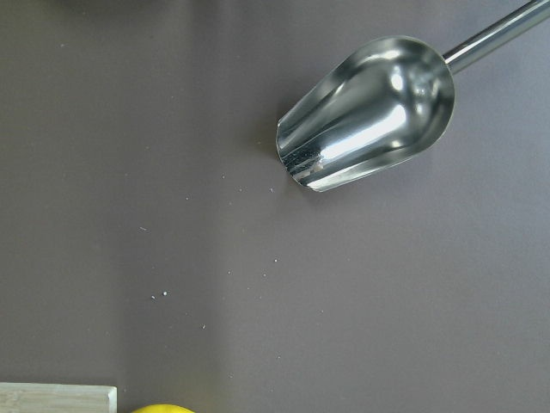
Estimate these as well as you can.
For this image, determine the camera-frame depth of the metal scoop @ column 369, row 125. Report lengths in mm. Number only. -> 326
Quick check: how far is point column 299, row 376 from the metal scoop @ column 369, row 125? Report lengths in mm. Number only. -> 227
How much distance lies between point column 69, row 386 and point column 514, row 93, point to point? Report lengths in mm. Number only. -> 473
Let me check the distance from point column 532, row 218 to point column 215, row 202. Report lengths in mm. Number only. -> 284
